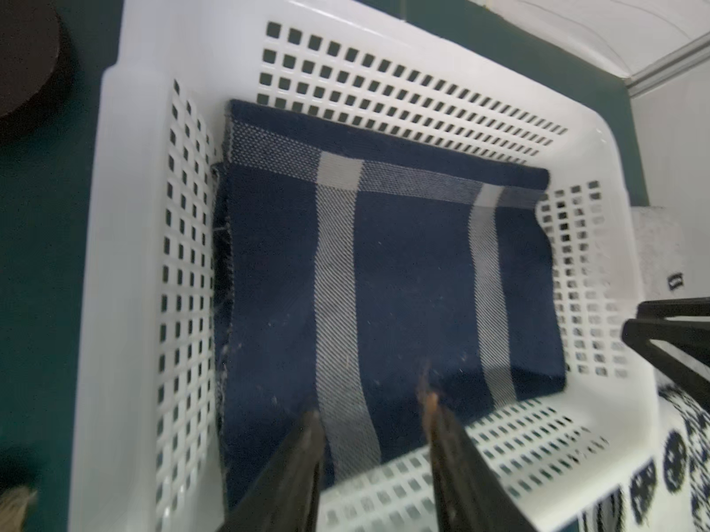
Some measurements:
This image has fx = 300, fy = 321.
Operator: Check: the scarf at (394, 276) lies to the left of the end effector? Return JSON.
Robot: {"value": false}
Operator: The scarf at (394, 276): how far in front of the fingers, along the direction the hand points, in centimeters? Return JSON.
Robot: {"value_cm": 12.6}
